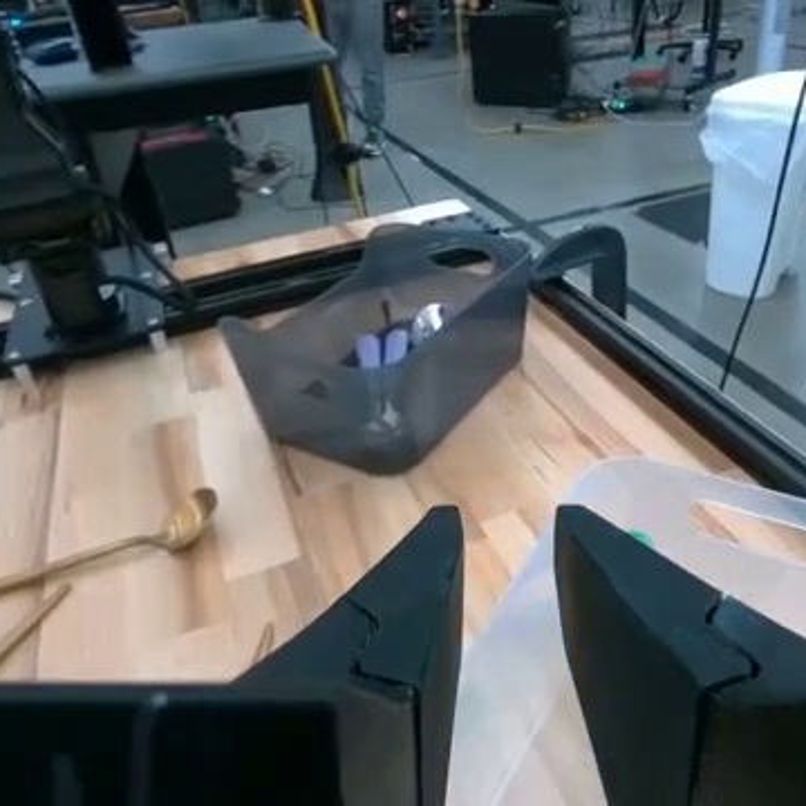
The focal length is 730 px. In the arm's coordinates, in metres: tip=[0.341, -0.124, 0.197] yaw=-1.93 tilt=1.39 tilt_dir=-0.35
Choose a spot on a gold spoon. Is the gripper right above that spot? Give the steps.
Gold spoon: pixel (189, 522)
Going straight down, the gripper lands: below the image
Gap right in the image ≈ -0.172 m
Gap up in the image ≈ 0.231 m
Image right, in the arm's axes = (cos(yaw), sin(yaw)) = (cos(-1.93), sin(-1.93)) = (-0.352, -0.936)
Image up, in the arm's axes = (-sin(yaw), cos(yaw)) = (0.936, -0.352)
Move = gap right * image right + gap up * image up = -0.172 * (-0.352, -0.936) + 0.231 * (0.936, -0.352) = (0.277, 0.080) m
Goal = tip + move = (0.341, -0.124) + (0.277, 0.080) = (0.618, -0.044) m
Length of the move = sqrt(0.277^2 + 0.080^2) = 0.288 m
Lined up (within 0.02 m)? 0.288 >= 0.02, so no
